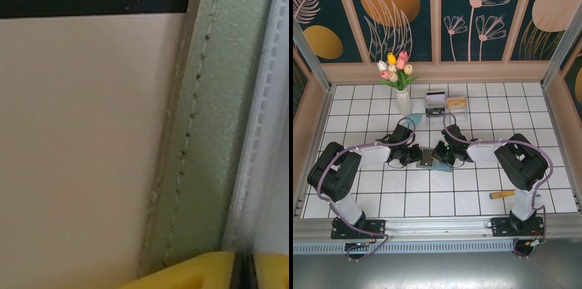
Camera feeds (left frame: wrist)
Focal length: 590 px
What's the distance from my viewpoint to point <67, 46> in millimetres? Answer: 80 mm
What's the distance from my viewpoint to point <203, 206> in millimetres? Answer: 93 mm
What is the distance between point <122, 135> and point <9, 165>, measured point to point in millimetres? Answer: 16 mm
